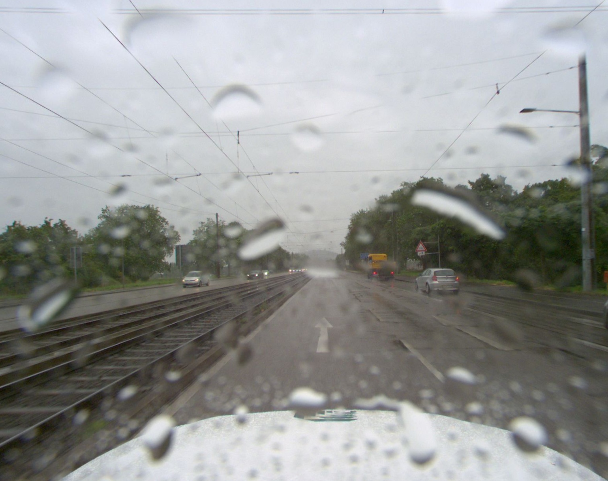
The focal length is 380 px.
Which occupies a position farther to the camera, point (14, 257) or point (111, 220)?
point (111, 220)

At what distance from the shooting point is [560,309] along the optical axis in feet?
40.1

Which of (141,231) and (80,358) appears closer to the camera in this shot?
(80,358)

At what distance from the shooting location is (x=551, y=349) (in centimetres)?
647

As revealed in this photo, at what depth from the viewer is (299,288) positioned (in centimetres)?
2665

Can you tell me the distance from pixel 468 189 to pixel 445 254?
11888 millimetres

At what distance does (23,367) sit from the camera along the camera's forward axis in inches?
249

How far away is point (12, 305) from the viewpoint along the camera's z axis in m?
22.8

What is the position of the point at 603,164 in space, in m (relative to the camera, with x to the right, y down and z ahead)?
(27.30, -6.79, 34.17)

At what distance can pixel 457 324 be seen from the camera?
9.56 meters

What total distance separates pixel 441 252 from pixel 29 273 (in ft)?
123

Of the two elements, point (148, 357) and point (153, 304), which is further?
point (153, 304)

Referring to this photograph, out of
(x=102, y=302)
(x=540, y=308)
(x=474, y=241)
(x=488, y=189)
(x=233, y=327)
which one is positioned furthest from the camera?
(x=488, y=189)

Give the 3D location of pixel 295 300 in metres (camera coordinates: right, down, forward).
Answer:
(-0.38, 2.71, 17.27)

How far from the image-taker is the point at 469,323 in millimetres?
9632

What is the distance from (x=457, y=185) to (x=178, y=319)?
4306 centimetres

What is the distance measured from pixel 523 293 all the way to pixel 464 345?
42.4ft

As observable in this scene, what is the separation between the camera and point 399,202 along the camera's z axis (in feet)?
212

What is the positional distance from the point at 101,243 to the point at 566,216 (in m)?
79.3

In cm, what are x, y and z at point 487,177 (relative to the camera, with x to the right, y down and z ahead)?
(2348, -782, 4845)

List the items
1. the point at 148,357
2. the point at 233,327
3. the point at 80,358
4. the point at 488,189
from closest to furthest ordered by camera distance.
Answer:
1. the point at 80,358
2. the point at 148,357
3. the point at 233,327
4. the point at 488,189

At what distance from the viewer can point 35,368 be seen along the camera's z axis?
21.4 feet

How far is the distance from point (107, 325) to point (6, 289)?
23056 mm
